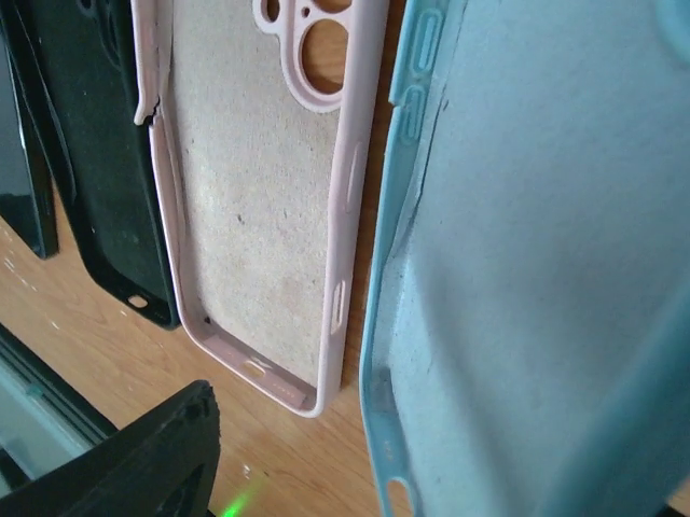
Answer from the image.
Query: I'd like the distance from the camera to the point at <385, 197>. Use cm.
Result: Close to 9.6 cm.
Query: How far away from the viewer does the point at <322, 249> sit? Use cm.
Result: Its depth is about 12.5 cm.
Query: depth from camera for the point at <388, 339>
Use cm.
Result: Roughly 12.3 cm from the viewpoint.
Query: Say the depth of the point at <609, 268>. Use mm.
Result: 71 mm, roughly.
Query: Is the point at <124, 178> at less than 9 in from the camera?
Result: Yes
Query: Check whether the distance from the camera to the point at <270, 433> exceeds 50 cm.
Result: No
